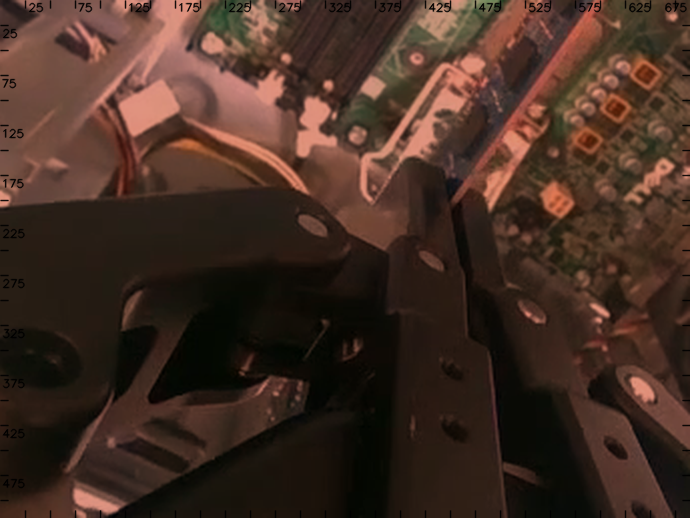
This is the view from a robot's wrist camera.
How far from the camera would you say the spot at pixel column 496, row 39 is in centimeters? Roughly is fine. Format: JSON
{"answer_cm": 32}
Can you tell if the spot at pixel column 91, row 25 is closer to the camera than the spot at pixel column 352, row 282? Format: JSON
{"answer": false}
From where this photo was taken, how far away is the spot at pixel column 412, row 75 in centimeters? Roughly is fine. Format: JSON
{"answer_cm": 33}
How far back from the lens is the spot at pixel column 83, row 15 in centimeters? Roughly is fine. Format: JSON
{"answer_cm": 30}
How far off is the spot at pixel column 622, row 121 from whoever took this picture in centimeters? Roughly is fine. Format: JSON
{"answer_cm": 34}
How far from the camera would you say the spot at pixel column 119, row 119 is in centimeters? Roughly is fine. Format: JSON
{"answer_cm": 32}
